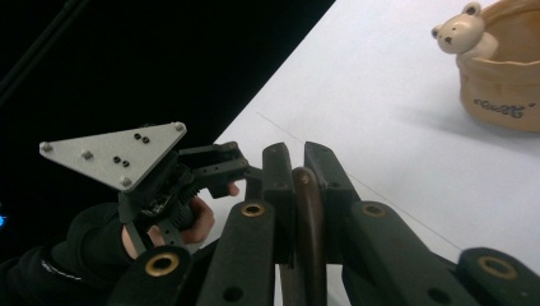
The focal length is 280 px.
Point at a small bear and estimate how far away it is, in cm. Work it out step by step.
Position in the image: (464, 40)
Edge pixels: (453, 16), (481, 58)
Span in the image = sqrt((481 - 453)**2 + (58 - 16)**2) = 50 px
Physical span ~ 3.4 cm
Distance from the camera = focal length * physical span / span in the image = 280 * 3.4 / 50 = 19.0 cm
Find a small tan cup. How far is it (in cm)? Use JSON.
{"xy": [499, 94], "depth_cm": 19.4}
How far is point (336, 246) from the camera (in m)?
0.08
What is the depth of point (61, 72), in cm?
88.1
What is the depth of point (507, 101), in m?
0.19
